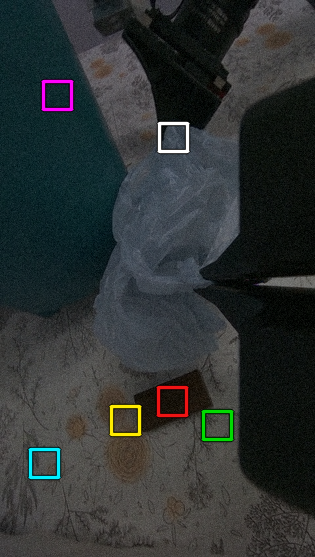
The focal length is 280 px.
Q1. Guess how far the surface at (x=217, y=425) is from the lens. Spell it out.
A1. Nine inches

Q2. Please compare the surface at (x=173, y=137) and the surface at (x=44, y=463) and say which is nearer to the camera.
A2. The surface at (x=173, y=137)

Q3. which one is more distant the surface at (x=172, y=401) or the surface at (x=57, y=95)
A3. The surface at (x=172, y=401)

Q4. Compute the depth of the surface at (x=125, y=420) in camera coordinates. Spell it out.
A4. Ten inches

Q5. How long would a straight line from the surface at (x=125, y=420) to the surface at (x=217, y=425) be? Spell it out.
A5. Three inches

